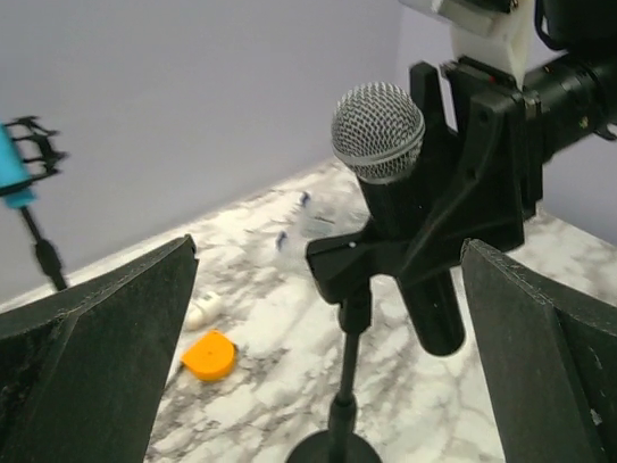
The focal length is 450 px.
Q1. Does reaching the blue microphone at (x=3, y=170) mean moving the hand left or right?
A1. left

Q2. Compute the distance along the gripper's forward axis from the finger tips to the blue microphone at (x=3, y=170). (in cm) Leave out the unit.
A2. 18.5

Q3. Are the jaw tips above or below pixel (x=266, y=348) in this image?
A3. above

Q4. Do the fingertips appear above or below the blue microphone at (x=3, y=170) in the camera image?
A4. below

